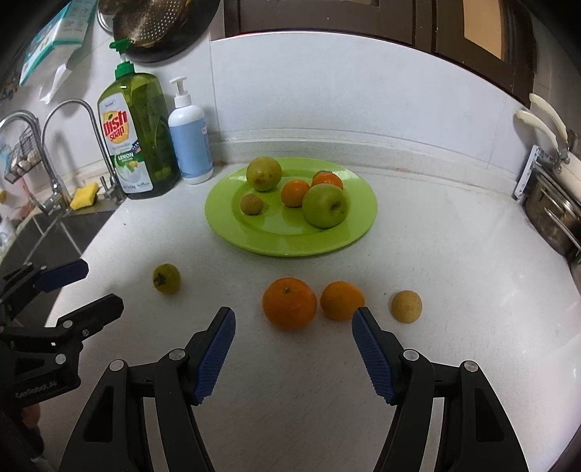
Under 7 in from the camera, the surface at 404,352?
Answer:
Yes.
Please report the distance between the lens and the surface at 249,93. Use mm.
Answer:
Looking through the camera, the surface at 249,93 is about 311 mm away.
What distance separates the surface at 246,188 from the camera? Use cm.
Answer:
The depth of the surface at 246,188 is 31.4 cm.
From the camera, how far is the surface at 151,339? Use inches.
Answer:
The surface at 151,339 has a depth from the camera of 6.4 in.
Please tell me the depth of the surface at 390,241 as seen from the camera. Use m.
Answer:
Along the camera's viewing axis, the surface at 390,241 is 0.247 m out.
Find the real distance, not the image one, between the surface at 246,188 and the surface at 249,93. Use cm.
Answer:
As the crow flies, the surface at 246,188 to the surface at 249,93 is 18.1 cm.
